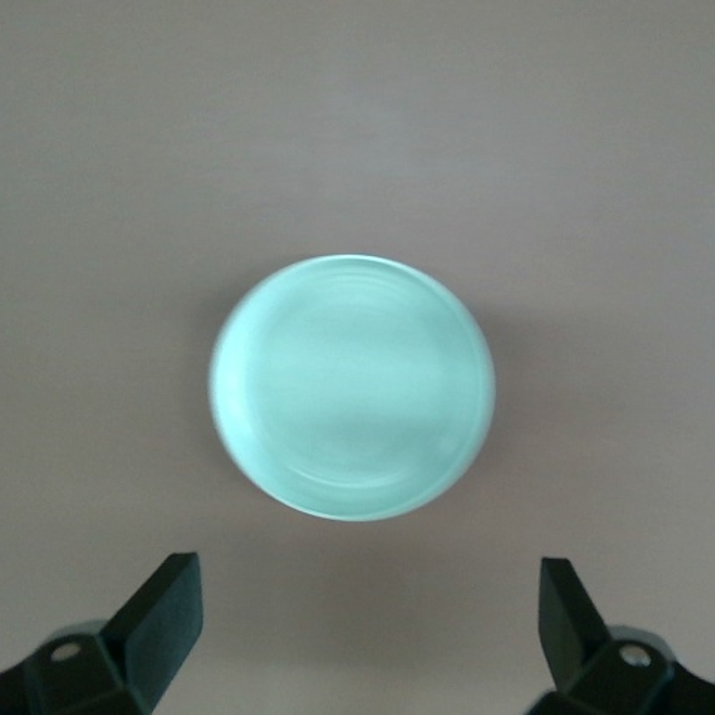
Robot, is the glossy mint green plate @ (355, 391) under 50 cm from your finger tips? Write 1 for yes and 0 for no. 1
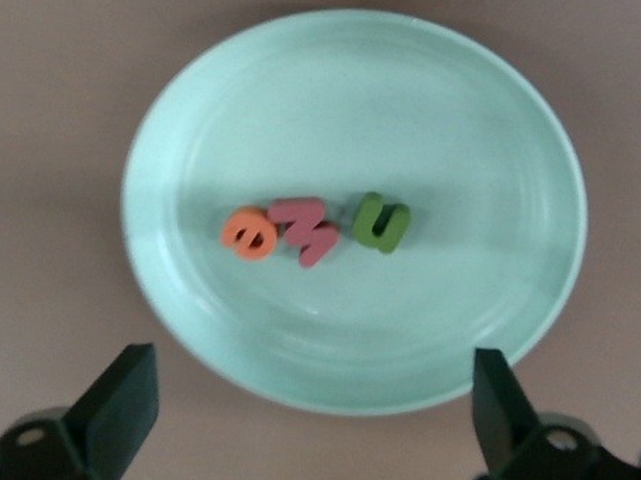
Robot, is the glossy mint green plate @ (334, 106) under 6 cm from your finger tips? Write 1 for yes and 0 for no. 0
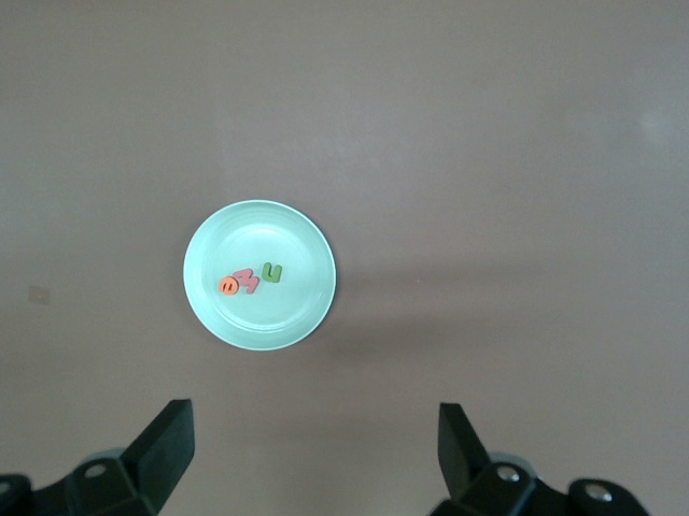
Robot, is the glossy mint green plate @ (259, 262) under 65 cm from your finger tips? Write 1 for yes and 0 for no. 1
